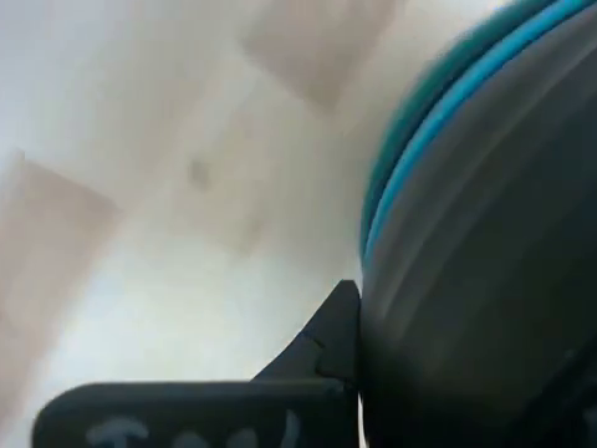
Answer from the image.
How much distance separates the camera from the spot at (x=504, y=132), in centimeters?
5.9 cm
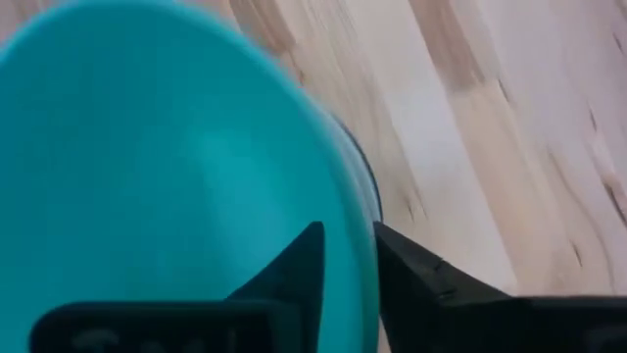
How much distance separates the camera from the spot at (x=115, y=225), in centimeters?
15.2 cm
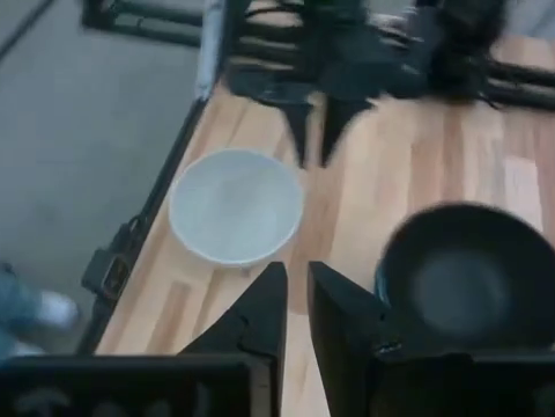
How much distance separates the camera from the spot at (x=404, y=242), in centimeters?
36.9 cm
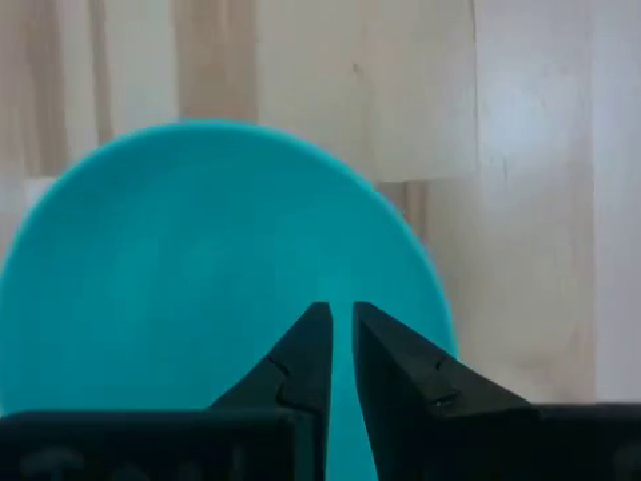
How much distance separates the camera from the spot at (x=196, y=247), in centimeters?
17.7 cm
